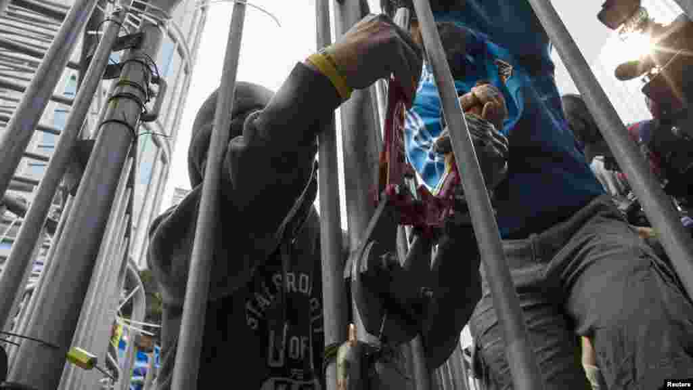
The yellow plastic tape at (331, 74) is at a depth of 111 centimeters.
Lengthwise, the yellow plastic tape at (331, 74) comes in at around 7 centimeters.
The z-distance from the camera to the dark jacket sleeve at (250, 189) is 130 centimeters.
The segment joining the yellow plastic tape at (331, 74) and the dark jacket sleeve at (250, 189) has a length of 27 centimeters.
